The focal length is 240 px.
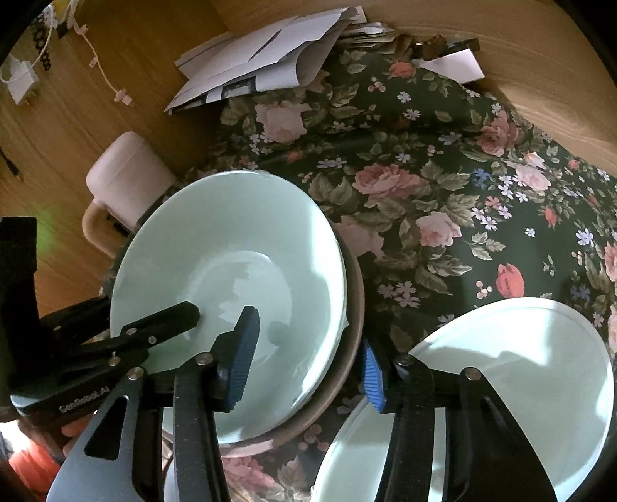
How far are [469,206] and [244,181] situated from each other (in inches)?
6.78

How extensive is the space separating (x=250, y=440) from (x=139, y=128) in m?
0.33

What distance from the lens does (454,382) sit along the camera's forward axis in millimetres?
63

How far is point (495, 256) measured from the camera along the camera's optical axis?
131mm

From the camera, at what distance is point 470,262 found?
13.8cm

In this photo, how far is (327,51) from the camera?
0.470 feet

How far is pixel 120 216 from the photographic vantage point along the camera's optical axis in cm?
20.1

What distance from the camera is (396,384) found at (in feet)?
0.22

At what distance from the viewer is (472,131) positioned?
171 mm

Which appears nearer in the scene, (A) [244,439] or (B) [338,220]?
(A) [244,439]

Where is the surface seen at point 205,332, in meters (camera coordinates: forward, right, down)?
(0.151, -0.068, 0.053)

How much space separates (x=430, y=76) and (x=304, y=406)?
246mm

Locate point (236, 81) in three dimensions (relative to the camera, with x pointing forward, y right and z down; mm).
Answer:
(158, -56, -148)

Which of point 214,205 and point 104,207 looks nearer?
point 214,205

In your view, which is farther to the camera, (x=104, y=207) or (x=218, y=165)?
(x=218, y=165)

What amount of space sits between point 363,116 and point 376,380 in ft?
0.69

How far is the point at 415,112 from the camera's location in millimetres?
170

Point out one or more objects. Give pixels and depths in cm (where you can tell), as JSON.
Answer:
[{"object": "white plate", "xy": [521, 367]}, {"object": "glossy pale-green bowl", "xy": [247, 278], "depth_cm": 15.8}, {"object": "brown bowl", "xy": [347, 371]}]
